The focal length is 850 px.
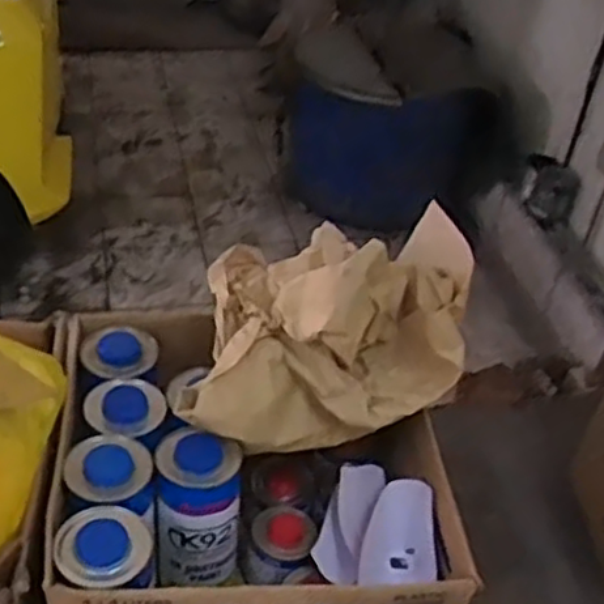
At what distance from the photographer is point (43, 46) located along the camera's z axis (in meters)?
1.998

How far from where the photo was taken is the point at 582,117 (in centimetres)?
253.9

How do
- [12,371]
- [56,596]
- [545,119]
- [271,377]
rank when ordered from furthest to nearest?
[545,119]
[271,377]
[12,371]
[56,596]

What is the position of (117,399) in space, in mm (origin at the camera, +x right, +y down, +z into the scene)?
(-190, 102, 855)

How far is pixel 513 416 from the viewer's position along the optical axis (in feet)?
3.856

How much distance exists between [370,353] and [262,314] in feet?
0.430

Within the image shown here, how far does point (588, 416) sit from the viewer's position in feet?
3.521

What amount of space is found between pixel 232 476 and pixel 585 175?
206.9 cm

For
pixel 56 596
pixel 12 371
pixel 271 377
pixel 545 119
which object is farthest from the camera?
pixel 545 119

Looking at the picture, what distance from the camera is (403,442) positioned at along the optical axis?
3.013ft

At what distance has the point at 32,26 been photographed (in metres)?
1.967

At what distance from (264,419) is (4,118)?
1.452 meters

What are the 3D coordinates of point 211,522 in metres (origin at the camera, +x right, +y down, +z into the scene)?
(-0.089, 0.216, 0.804)

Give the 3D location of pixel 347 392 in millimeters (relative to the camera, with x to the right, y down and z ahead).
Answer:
(45, 94, 848)

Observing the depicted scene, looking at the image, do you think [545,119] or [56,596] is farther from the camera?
[545,119]

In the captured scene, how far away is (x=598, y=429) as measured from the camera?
1.036m

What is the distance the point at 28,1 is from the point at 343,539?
157.4cm

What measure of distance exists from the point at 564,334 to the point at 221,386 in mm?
1950

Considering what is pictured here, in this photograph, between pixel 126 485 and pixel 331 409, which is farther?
pixel 331 409

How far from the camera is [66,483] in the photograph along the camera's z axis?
0.763 m

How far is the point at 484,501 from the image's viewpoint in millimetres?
1050

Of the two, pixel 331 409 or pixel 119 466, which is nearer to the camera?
pixel 119 466

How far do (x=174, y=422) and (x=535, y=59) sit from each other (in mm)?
2221
